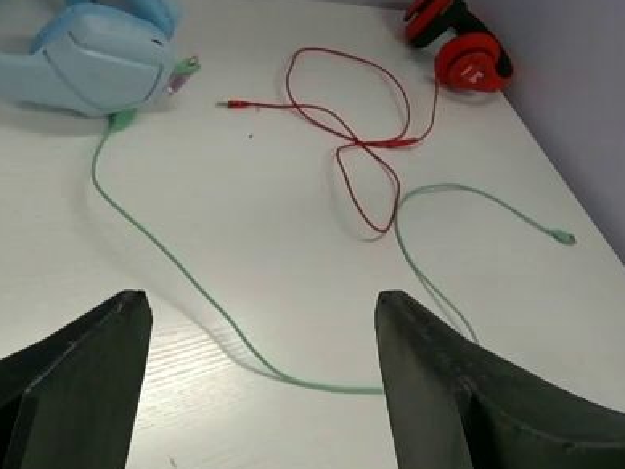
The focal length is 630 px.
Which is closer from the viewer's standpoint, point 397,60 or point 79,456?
point 79,456

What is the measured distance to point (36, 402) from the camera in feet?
0.266

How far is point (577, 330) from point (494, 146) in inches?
10.53

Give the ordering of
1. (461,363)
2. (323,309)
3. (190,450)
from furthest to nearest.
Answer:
(323,309) > (190,450) > (461,363)

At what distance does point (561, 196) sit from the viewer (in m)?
0.864

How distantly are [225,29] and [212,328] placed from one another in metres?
0.379

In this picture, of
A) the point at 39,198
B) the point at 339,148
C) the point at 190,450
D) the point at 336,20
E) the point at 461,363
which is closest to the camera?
the point at 461,363

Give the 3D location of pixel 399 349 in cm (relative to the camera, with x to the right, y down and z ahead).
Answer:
(1.6, 2.2, 12.0)

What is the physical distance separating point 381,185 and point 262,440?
1.073 ft

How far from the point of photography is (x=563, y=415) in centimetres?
7.5

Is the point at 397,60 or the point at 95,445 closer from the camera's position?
the point at 95,445

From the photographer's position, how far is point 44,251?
0.461m

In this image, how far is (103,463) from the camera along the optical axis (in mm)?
111

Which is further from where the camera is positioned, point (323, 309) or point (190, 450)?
point (323, 309)

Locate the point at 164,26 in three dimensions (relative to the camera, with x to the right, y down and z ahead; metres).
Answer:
(-0.133, -0.187, 0.559)

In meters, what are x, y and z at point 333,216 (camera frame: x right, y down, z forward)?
(0.020, -0.019, 0.631)

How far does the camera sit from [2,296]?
0.427 metres

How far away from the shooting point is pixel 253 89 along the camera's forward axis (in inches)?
26.77

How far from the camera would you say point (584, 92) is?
2.856ft

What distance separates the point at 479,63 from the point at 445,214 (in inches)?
9.45

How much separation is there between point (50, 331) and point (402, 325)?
14.79 inches

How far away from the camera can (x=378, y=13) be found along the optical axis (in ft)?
2.974

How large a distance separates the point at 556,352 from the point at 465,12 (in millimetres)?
476
